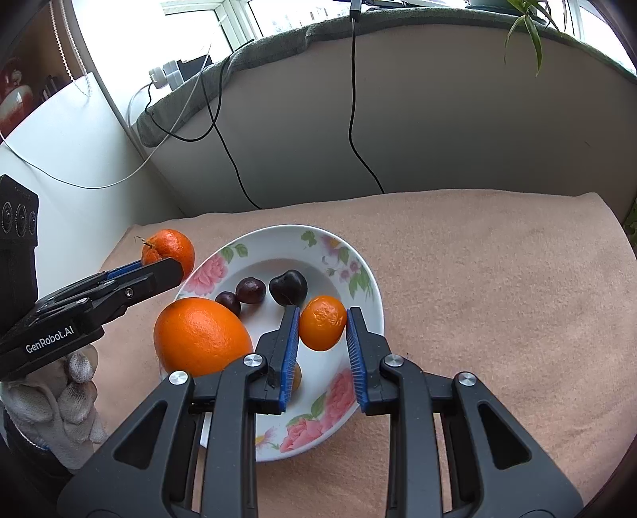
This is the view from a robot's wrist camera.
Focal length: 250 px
[request] What's the camera's distance to the surface at <136, 246> (millimetres)? A rough figure will do.
[reply] 364 millimeters or so.
[request] In three-dimensional space, how far apart are the surface at <497, 99> and the smaller mandarin seen at <323, 322> (millimetres)? A rough figure will do.
[reply] Looks like 360 millimeters.
[request] Range to the smaller mandarin seen at <323, 322> (millimetres)? A rough figure will do.
[reply] Close to 110 millimeters.
[request] Please tell me the depth of the surface at <166, 242> as seen from the camera. [millimetres] A rough figure will do.
[reply] Maybe 138 millimeters.
[request] Tell me the distance from the viewpoint to the surface at <341, 371>. [millimetres] A rough figure will do.
[reply] Close to 128 millimeters.
